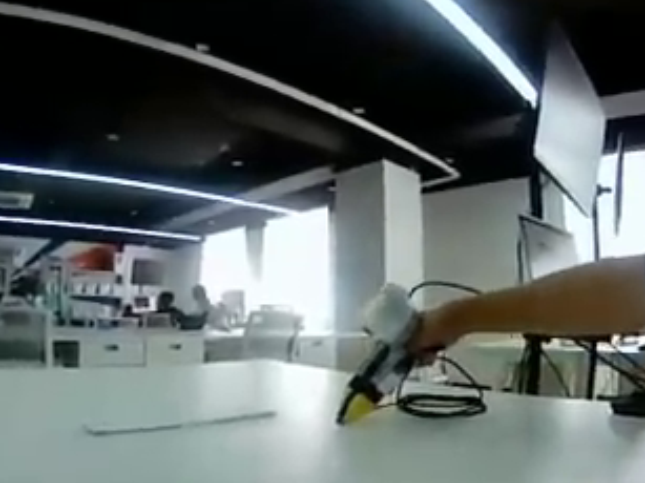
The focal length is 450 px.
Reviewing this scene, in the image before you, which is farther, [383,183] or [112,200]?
[112,200]

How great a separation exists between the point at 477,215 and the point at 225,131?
328.8 cm

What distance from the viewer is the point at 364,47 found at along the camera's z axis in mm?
3333

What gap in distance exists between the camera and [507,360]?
2310 millimetres

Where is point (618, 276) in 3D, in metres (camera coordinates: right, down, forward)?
(0.347, 0.027, 0.432)

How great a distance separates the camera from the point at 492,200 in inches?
213.87

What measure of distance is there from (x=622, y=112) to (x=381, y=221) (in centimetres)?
300.8

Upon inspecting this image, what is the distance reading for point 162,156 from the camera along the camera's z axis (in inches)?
195.28

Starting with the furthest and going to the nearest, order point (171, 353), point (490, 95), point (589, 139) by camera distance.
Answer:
1. point (490, 95)
2. point (171, 353)
3. point (589, 139)

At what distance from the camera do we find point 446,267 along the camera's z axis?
18.648 feet

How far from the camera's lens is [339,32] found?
10.307 ft

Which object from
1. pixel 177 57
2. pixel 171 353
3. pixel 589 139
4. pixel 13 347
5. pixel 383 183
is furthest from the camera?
pixel 383 183

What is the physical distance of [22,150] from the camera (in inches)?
163.25

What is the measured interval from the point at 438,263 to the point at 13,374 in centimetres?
546.1

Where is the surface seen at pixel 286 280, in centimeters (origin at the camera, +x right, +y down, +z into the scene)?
(-51.8, 56.2, 640.7)

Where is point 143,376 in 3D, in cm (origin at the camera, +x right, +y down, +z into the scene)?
(-40.8, 30.4, 92.0)

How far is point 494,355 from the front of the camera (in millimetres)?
2361

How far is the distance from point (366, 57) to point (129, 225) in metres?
4.36

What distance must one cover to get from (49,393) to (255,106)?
3790 mm

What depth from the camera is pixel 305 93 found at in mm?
3691

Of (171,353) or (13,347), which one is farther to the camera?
(171,353)

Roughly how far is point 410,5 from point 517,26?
2.761 ft

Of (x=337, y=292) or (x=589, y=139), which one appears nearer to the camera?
(x=589, y=139)
